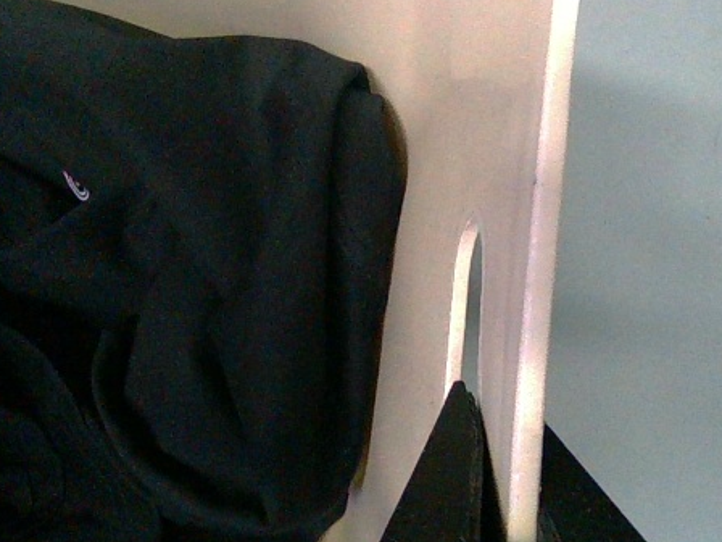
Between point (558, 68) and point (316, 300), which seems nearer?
point (558, 68)

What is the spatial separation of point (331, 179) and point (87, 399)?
0.125 metres

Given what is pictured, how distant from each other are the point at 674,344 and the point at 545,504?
0.334 m

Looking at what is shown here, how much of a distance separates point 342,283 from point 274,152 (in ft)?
0.160

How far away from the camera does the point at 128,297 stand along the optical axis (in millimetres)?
251

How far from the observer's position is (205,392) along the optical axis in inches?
8.34

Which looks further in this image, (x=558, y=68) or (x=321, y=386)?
(x=321, y=386)

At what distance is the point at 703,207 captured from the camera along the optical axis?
370 millimetres

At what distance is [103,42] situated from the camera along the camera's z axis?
0.222 metres

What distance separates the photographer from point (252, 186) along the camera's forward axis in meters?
0.214

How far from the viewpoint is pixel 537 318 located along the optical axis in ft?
0.228

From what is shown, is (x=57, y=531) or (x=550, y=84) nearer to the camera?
(x=550, y=84)

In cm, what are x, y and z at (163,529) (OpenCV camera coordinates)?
(-7.0, 9.2, 23.7)

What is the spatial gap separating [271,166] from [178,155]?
3.0 centimetres

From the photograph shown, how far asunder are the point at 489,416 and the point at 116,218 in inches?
7.56

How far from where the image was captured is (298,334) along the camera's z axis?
200mm

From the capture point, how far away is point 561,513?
6.8 centimetres

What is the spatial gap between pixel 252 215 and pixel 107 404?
0.080 meters

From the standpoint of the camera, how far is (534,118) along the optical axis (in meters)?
0.073

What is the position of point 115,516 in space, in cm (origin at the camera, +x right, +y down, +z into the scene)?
(-8.7, 8.7, 23.6)

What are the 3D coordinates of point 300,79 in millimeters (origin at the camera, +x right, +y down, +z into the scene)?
(-19, -62, 210)
